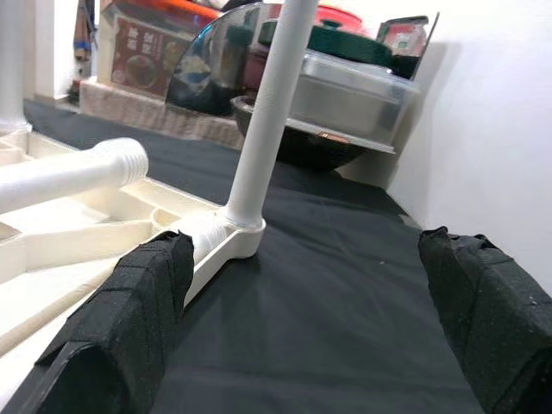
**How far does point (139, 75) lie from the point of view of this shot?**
105.0cm.

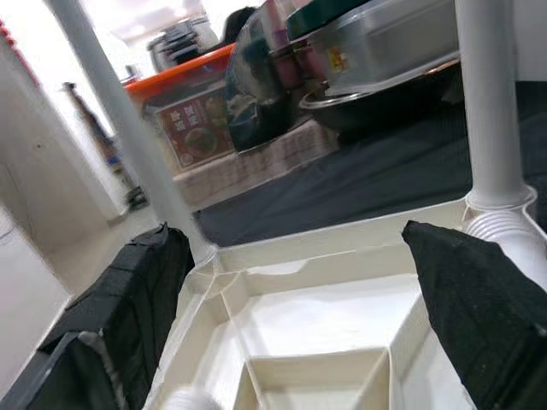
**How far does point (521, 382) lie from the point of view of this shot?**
6.0cm.

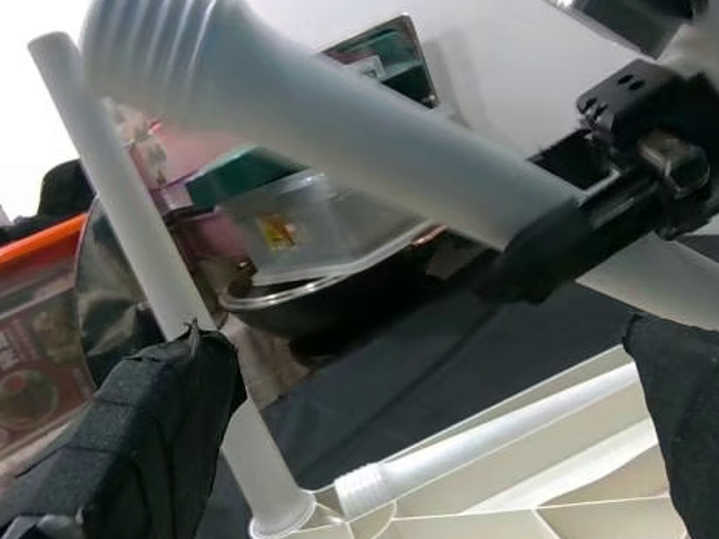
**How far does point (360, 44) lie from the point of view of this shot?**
98.6cm.

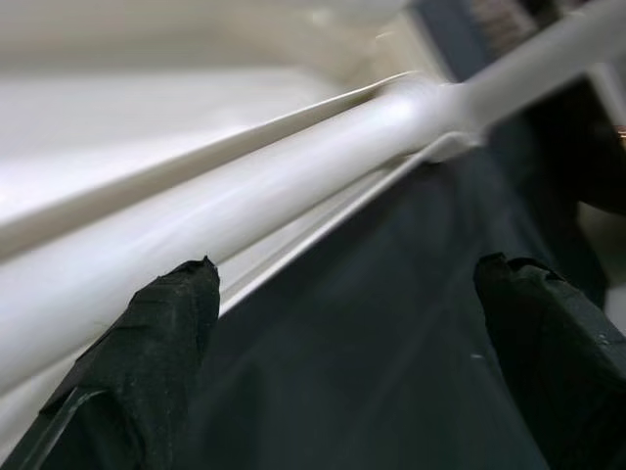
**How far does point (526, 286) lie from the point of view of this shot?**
8.1cm.

